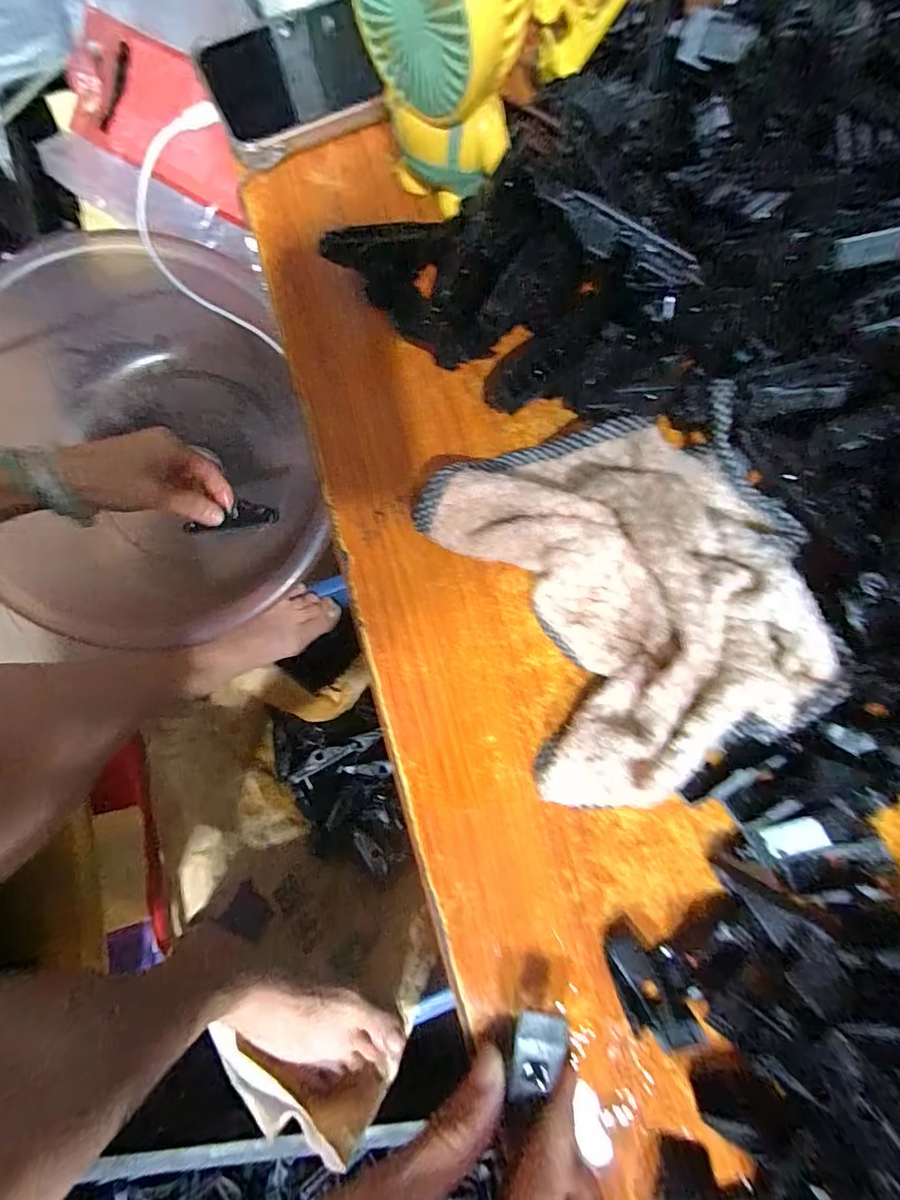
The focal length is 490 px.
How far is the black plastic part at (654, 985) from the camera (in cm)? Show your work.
Edge pixels: (623, 920), (670, 1051)
Physical size ≈ 5.2 cm
Size in the image = √((670 - 623)² + (1051 - 920)²) = 139 px
Depth = focal length · physical size / size in the image = 490 · 5.2 / 139 = 18.3 cm
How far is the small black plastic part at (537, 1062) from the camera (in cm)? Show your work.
Edge pixels: (545, 1012), (531, 1102)
Physical size ≈ 3.2 cm
Size in the image = √((545 - 531)² + (1102 - 1012)²) = 91 px
Depth = focal length · physical size / size in the image = 490 · 3.2 / 91 = 17.2 cm
